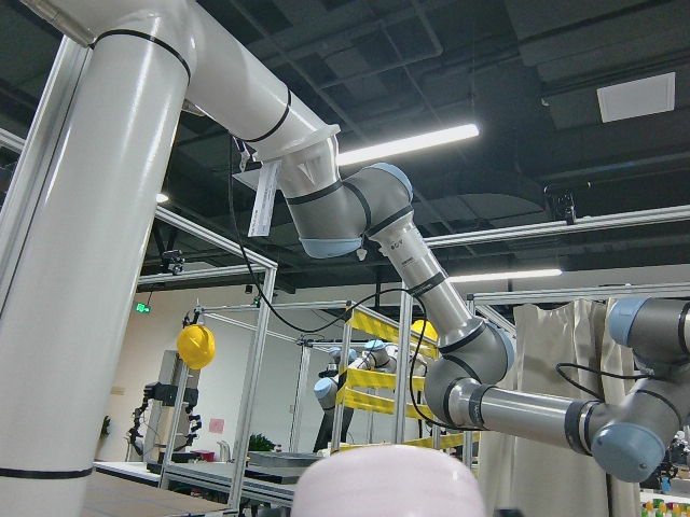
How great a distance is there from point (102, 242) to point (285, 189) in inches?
16.60

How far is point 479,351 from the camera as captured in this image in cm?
108.4

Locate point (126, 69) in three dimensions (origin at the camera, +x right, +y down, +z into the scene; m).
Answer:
(-0.267, -0.228, 0.604)

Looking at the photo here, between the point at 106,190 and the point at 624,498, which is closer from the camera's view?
the point at 106,190

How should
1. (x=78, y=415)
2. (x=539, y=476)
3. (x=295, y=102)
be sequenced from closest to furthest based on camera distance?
(x=78, y=415)
(x=295, y=102)
(x=539, y=476)

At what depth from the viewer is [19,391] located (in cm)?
49.1

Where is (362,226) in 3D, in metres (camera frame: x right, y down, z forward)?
(0.033, -0.060, 0.994)

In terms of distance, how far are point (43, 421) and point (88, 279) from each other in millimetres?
148

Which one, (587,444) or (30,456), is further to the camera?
(587,444)

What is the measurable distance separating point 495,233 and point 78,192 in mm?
1256

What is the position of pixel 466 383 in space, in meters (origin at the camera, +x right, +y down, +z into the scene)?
(0.245, 0.260, 1.019)

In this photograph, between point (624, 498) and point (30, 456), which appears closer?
point (30, 456)

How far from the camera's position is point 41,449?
483 millimetres

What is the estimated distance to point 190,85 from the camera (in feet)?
2.336

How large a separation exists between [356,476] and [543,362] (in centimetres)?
196.0

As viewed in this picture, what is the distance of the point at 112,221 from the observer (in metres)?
0.563

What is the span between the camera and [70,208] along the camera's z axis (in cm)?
54.9

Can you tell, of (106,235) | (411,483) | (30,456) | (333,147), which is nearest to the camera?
(411,483)

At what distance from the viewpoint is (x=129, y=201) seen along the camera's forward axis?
58.0 centimetres

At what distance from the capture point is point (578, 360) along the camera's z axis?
1813 millimetres

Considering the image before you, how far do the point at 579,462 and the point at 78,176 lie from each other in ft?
5.938

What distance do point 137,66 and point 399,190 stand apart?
22.40 inches

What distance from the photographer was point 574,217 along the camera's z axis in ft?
4.687
